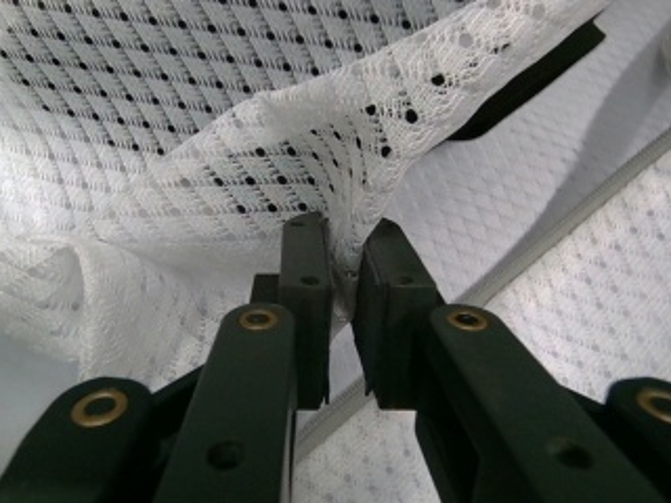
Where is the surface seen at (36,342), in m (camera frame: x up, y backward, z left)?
(-0.023, -0.109, 0.076)

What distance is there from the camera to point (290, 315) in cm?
7.3

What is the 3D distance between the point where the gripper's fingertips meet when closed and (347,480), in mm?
60

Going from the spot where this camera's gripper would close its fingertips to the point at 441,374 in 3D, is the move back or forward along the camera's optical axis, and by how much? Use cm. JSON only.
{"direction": "back", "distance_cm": 4.5}

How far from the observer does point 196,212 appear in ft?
0.380

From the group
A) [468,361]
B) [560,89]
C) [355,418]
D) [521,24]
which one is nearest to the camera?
[468,361]

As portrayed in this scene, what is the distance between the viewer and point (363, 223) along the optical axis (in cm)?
10.0

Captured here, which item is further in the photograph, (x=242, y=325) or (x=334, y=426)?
(x=334, y=426)

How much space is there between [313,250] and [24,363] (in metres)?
0.081

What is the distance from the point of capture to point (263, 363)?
0.206 ft

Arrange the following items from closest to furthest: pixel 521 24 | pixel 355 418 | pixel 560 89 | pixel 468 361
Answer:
pixel 468 361 → pixel 521 24 → pixel 355 418 → pixel 560 89

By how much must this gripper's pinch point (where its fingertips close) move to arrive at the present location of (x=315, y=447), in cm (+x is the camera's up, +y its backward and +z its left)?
(-4.7, -1.0, 0.9)

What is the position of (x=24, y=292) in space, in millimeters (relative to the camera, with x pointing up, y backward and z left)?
(-10, -106, 77)

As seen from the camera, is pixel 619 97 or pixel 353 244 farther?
pixel 619 97

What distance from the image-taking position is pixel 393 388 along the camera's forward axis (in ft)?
0.271

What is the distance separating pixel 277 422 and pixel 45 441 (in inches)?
1.09

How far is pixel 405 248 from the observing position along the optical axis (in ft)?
0.308

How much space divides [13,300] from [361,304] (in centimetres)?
8.6

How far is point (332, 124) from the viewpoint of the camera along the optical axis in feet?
0.331

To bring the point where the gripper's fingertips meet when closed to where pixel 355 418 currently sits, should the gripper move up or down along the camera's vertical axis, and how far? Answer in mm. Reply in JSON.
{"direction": "down", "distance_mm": 39}

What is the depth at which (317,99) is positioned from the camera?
10.0cm

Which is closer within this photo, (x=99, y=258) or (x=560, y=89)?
(x=99, y=258)

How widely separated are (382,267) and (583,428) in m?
0.042

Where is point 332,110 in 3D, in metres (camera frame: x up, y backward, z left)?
(0.031, -0.100, 0.001)

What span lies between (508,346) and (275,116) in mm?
69

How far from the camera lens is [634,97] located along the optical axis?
7.62 inches
